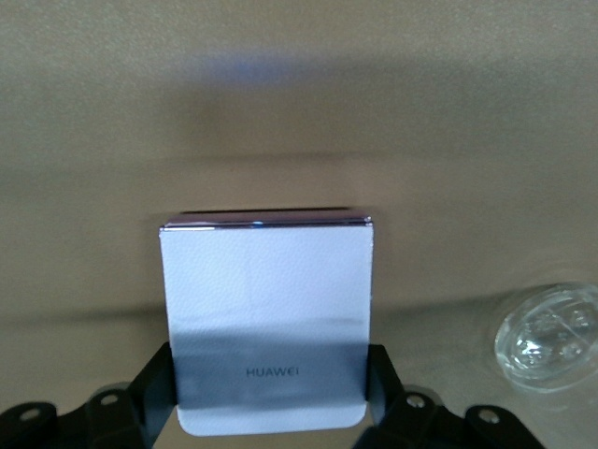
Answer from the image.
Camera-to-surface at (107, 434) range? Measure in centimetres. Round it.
9 cm
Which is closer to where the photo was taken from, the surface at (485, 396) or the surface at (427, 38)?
The surface at (427, 38)
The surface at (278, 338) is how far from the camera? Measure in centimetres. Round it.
13 cm
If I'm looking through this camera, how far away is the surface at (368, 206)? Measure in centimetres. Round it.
15 cm
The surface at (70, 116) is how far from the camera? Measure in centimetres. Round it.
12 cm
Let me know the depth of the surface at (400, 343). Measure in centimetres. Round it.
17 cm
